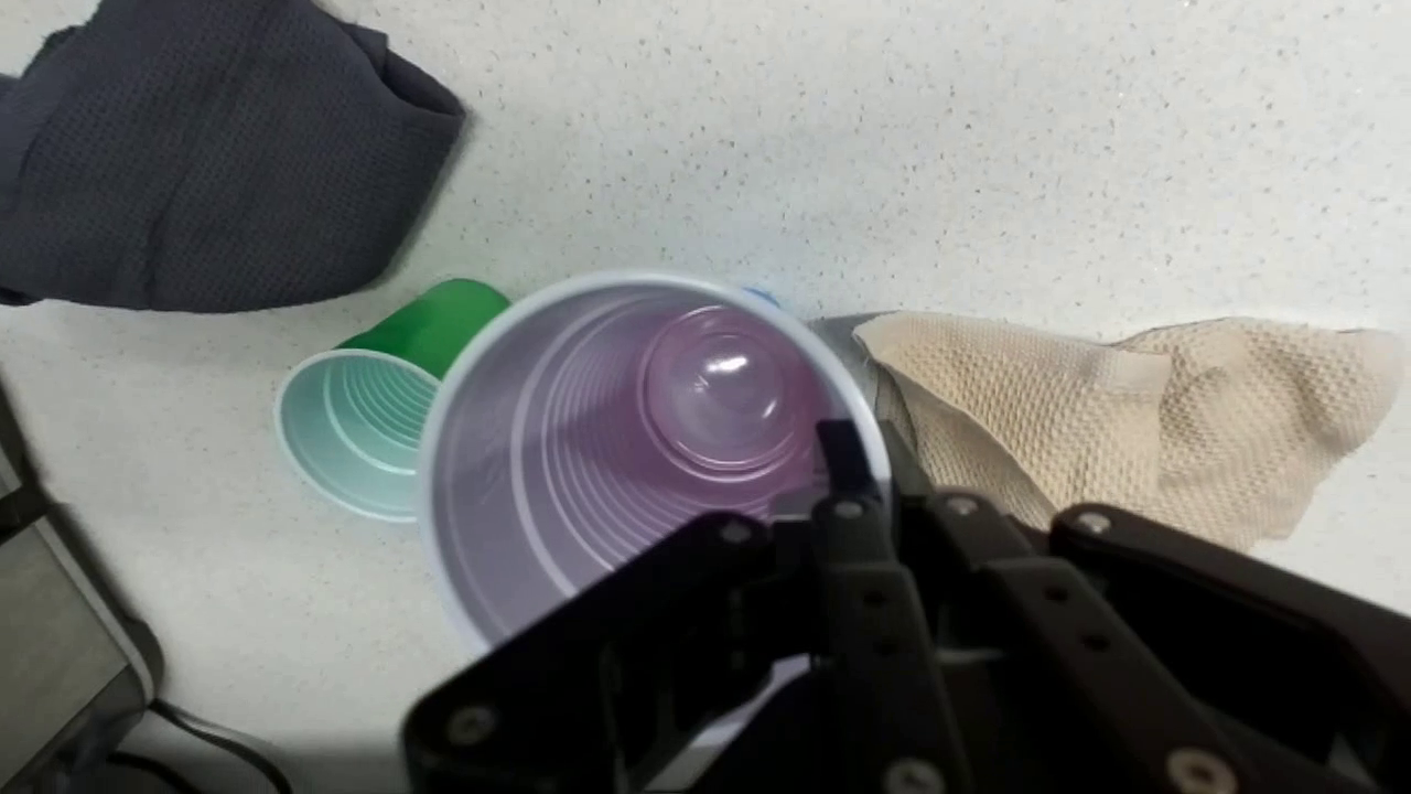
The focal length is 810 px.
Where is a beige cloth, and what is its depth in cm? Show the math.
Position in the image: (1187, 426)
Edges: (879, 399), (1359, 445)
Size in the image = sqrt((1359 - 879)^2 + (445 - 399)^2) = 482 px
Physical size: about 25.0 cm
Distance = focal length * physical size / size in the image = 810 * 25.0 / 482 = 42.0 cm
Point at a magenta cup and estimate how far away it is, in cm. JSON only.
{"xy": [639, 393], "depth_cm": 24.8}
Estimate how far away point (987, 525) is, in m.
0.123
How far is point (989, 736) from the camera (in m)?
0.084
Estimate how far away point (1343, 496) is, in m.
0.456
